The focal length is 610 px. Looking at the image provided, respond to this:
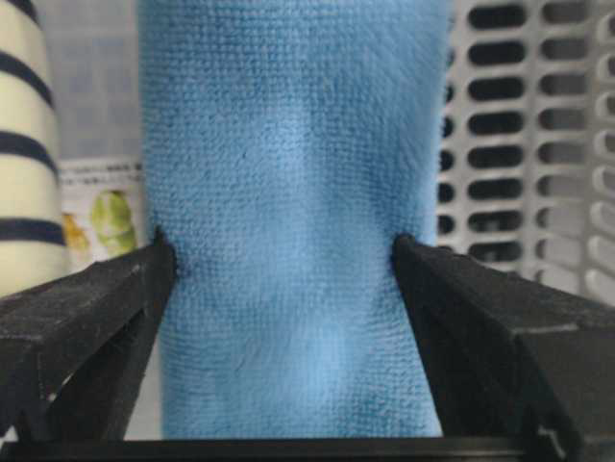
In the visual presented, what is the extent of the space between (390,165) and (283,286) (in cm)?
4.2

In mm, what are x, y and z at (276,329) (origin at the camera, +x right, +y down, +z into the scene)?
(-5, 27, 163)

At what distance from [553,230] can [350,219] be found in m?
0.134

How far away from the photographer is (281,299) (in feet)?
0.533

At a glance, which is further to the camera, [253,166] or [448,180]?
[448,180]

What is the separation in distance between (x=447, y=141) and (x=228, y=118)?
0.125 meters

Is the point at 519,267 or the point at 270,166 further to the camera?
the point at 519,267

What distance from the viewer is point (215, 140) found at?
0.156m

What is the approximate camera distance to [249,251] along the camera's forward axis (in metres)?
0.160

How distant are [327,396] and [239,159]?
0.068m

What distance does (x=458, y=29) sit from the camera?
245mm

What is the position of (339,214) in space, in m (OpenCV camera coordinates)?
(0.011, -0.003, 0.162)

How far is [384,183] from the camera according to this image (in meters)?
0.161

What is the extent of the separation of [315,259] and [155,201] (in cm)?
4.4

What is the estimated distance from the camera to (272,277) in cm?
16.2

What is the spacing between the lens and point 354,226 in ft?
0.532

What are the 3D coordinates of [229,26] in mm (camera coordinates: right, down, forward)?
(-17, -49, 151)

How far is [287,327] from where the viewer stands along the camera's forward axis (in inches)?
6.42

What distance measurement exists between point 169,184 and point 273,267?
3.4cm

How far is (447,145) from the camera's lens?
0.826 ft
